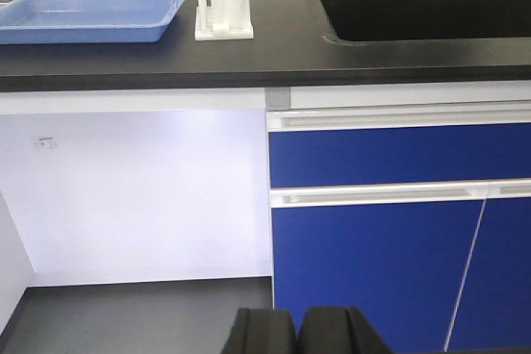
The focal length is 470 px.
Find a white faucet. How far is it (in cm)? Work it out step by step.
Pixel: (223, 19)
Endpoints: (196, 20), (250, 20)
Apparent span = 250 - 196 = 54 px
Real span ≈ 9.5 cm
Distance = focal length × real span / apparent span = 470 × 9.5 / 54 = 82.7 cm
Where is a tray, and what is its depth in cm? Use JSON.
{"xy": [71, 16], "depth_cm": 94.2}
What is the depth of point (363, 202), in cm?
86.0
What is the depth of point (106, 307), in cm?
133.7
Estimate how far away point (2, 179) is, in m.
1.190
